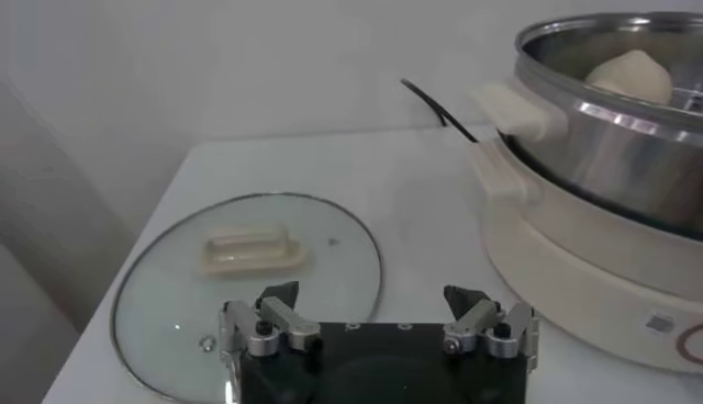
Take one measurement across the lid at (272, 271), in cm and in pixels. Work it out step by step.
True span ≈ 28.8 cm
Endpoints: (120, 357), (361, 221)
Apparent span = √((361 - 120)² + (357 - 221)²) = 277 px
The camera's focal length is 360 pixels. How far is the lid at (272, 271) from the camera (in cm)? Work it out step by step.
Distance from the camera = focal length × true span / apparent span = 360 × 28.8 / 277 = 37.4 cm
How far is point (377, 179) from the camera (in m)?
0.550
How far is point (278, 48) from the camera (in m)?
0.567
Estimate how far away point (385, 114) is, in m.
0.653
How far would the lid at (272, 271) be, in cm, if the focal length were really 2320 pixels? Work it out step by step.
Distance from the camera = focal length × true span / apparent span = 2320 × 28.8 / 277 = 241.2 cm
